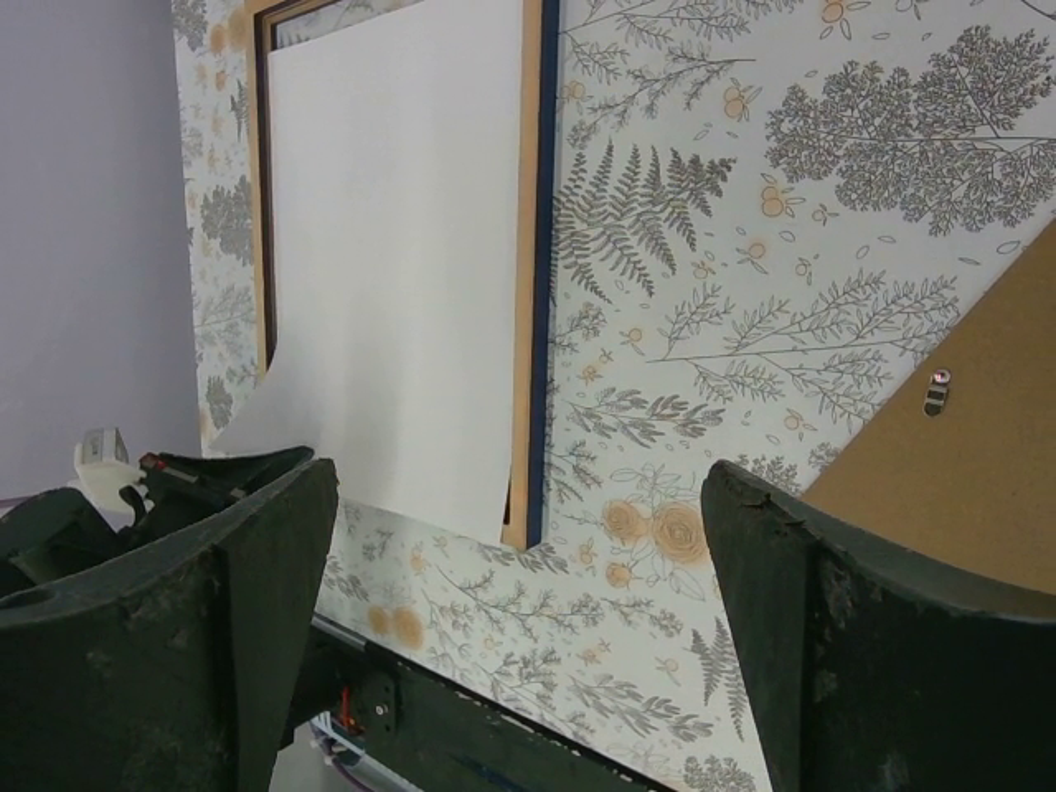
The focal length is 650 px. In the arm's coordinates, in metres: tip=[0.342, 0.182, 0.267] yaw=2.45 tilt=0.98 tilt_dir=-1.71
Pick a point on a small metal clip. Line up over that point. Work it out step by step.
Small metal clip: pixel (936, 396)
Going straight down, the gripper lands at: (803, 393)
Error right in the picture ≈ 0.063 m
Error up in the picture ≈ 0.003 m
Picture right, in the arm's axes = (cos(yaw), sin(yaw)) = (cos(2.45), sin(2.45)) = (-0.770, 0.638)
Picture up, in the arm's axes = (-sin(yaw), cos(yaw)) = (-0.638, -0.770)
Move = error right × picture right + error up × picture up = 0.063 × (-0.770, 0.638) + 0.003 × (-0.638, -0.770) = (-0.050, 0.038) m
New position = tip + move = (0.342, 0.182) + (-0.050, 0.038) = (0.292, 0.220) m
Length of the move = √((-0.050)² + 0.038²) = 0.063 m
Lined up before moving (within 0.02 m)? 0.063 ≥ 0.02, so no
